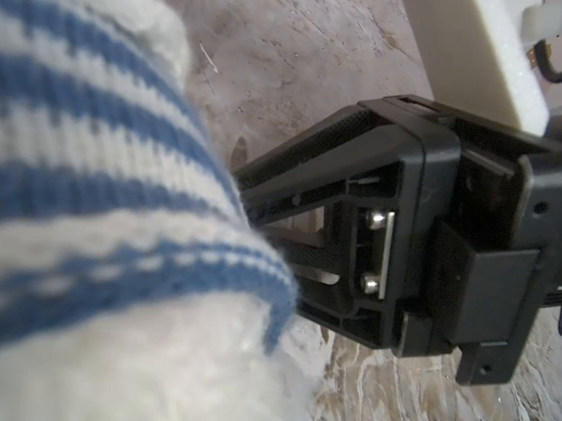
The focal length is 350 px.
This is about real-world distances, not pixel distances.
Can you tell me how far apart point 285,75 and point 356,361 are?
165 millimetres

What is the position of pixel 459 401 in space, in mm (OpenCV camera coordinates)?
(102, 104, 200)

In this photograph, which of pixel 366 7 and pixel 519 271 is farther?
pixel 366 7

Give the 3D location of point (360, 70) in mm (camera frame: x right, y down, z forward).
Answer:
(59, -98, 297)

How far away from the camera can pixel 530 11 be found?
0.434 feet

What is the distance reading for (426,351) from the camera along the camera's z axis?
116 mm

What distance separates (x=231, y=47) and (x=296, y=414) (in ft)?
0.617

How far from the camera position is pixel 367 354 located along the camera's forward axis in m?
0.175

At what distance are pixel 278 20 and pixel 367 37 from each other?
0.334ft

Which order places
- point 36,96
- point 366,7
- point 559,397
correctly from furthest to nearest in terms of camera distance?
1. point 366,7
2. point 559,397
3. point 36,96

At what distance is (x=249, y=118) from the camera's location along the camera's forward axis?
0.199 meters

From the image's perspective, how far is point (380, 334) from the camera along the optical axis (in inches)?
4.61

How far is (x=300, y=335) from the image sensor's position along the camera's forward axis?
0.157 meters

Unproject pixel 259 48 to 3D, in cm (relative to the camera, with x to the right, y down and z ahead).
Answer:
(-1.6, -9.1, 23.2)

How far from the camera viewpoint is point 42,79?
0.139ft

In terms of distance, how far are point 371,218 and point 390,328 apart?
0.037 metres

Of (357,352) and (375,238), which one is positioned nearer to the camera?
(375,238)

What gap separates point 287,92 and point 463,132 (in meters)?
0.133

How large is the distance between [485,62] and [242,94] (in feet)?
0.395

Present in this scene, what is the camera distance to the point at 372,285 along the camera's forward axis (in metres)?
0.113

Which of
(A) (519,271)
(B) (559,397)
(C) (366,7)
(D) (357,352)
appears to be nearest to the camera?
(A) (519,271)

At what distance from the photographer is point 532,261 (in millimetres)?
92
